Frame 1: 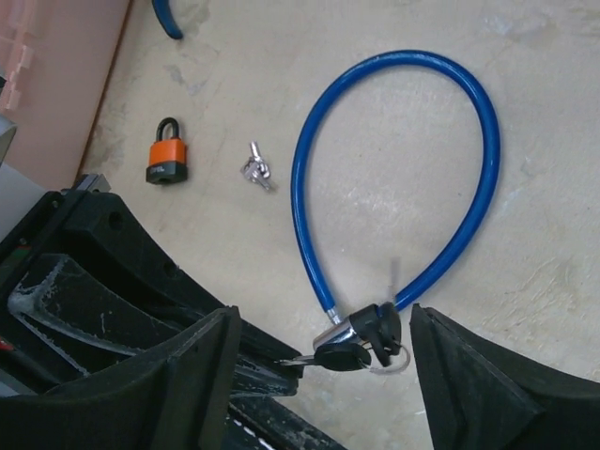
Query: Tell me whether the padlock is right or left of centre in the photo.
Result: left
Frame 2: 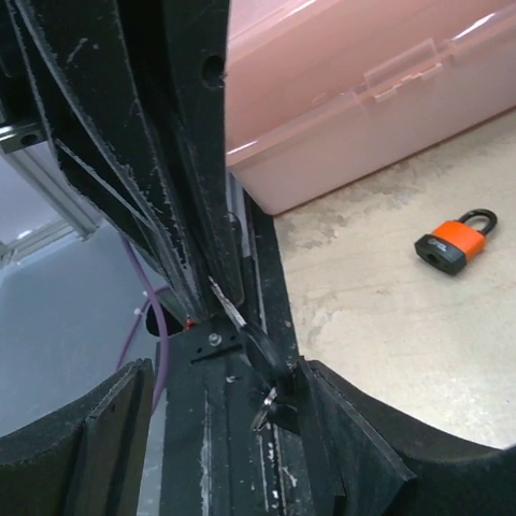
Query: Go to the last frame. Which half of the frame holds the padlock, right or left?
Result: right
